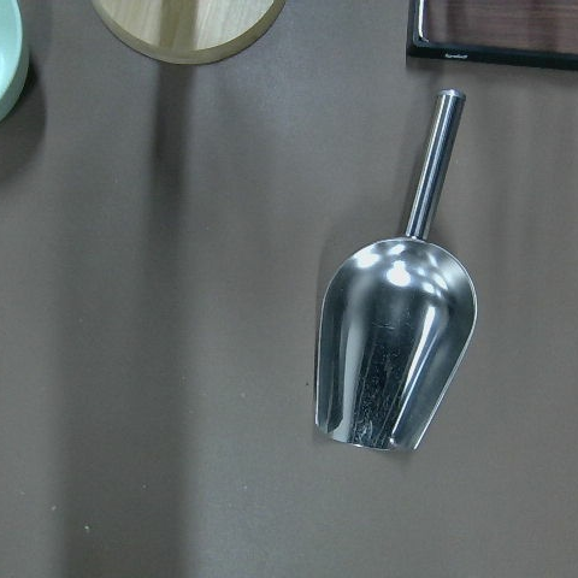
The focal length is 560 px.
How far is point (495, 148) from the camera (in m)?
0.398
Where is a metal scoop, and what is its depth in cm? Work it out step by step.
Pixel: (399, 301)
Edges: (363, 248), (476, 305)
Size in pixels = sqrt((476 - 363)**2 + (305 - 248)**2) = 127 px
True size ~ 8.1 cm
Depth = focal length * true size / size in pixels = 560 * 8.1 / 127 = 35.7 cm
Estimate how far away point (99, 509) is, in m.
0.388
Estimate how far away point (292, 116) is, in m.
0.398
